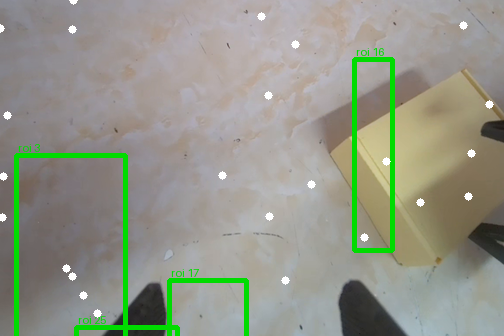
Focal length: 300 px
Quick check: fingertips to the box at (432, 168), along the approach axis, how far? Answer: 135 mm.
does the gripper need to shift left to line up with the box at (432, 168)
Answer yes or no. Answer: No.
